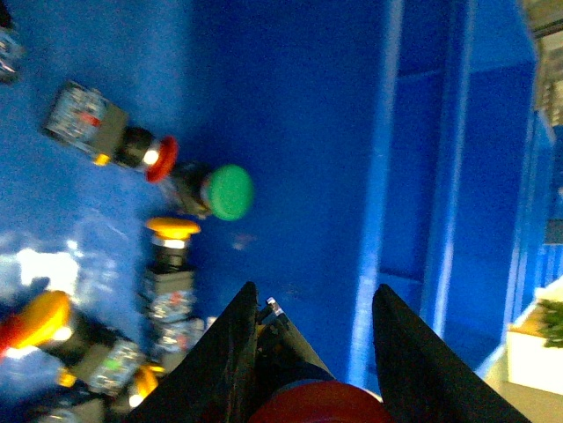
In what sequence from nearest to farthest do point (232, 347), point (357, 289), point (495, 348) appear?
1. point (232, 347)
2. point (357, 289)
3. point (495, 348)

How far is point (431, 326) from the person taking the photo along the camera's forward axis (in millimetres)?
301

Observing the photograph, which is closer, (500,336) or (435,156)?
(435,156)

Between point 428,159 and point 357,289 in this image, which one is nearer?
point 357,289

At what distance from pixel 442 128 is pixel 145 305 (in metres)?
0.279

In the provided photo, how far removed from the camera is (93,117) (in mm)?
210

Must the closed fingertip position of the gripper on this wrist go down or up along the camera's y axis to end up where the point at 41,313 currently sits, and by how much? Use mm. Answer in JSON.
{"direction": "down", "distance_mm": 37}

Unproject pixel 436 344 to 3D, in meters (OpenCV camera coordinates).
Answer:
(0.033, 0.027, 0.074)

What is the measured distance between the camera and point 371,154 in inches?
7.76

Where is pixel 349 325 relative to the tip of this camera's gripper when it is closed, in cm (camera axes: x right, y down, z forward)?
(3.1, 4.2, 10.1)

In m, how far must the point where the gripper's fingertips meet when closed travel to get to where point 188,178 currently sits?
0.176

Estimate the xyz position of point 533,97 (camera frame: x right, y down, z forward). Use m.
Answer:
(0.377, -0.178, 0.520)

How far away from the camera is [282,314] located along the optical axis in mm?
105

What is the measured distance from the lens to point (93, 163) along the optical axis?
0.780 feet

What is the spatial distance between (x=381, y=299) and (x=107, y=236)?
0.719 ft

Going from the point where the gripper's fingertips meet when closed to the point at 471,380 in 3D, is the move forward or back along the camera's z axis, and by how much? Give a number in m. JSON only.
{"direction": "back", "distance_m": 0.037}

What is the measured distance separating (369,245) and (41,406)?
22.5 cm

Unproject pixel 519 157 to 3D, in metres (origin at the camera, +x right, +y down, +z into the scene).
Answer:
(0.363, -0.090, 0.530)

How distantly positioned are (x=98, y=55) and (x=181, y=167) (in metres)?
0.092

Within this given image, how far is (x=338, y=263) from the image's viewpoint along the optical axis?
0.684 feet

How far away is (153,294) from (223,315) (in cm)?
19.9

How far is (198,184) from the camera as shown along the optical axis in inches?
9.84

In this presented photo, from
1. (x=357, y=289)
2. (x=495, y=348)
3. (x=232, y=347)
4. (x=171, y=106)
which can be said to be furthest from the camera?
(x=495, y=348)

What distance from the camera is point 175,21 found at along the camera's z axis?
27.6 cm

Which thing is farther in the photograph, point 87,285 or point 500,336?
point 500,336

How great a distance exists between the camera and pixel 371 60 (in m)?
0.198

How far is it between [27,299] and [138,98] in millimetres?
153
